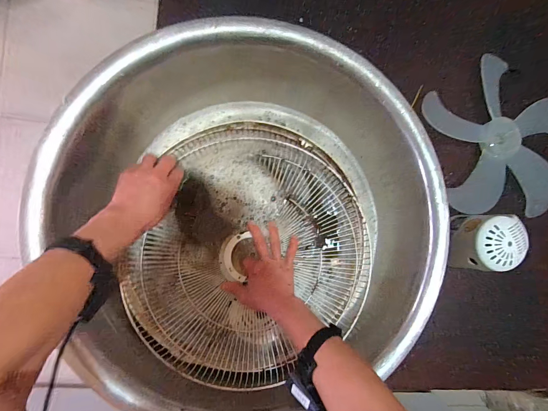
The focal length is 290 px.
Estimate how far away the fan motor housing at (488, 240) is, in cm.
59.2
